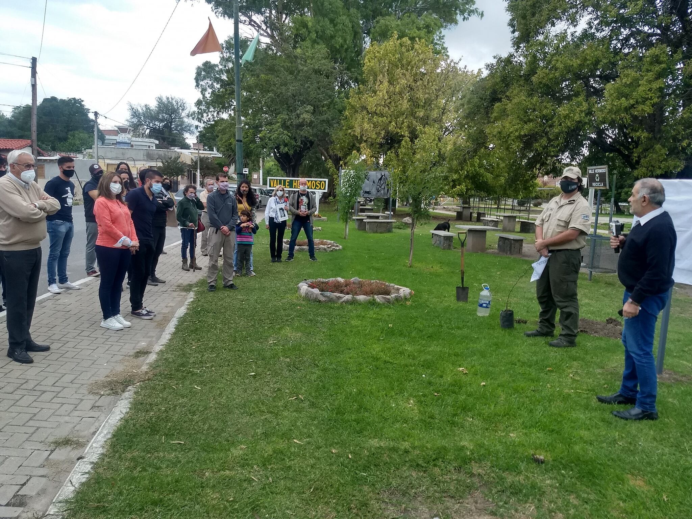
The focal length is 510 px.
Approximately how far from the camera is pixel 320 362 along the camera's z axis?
553 centimetres

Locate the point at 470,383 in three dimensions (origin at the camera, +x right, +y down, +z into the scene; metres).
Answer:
(1.22, 1.21, 4.95)

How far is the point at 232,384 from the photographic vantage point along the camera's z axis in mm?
4918

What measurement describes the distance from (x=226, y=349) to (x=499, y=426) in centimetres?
329

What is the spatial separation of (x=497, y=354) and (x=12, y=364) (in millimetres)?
5236

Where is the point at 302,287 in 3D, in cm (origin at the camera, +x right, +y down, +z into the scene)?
(-75, 49, 885)

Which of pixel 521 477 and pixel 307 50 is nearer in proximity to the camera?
pixel 521 477

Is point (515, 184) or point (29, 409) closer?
point (29, 409)

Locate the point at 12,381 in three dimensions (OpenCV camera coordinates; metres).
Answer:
(-3.18, 1.16, 4.82)

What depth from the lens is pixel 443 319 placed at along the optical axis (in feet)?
24.2

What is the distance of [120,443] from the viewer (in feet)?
12.3

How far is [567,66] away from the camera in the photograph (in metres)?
12.8

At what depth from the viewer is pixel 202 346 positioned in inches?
240

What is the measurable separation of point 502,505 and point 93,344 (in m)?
5.00

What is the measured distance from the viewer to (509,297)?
9.33 meters

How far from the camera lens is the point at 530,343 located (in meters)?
6.36

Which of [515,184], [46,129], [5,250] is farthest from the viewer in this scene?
[46,129]

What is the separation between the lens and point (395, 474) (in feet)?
11.2

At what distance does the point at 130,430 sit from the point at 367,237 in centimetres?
1697

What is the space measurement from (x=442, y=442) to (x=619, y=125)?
12.3 meters

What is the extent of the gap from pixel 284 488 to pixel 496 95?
15216 millimetres

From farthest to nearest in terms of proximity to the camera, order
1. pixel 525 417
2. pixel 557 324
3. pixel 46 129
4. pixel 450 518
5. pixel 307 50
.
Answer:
pixel 46 129, pixel 307 50, pixel 557 324, pixel 525 417, pixel 450 518

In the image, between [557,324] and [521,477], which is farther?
[557,324]
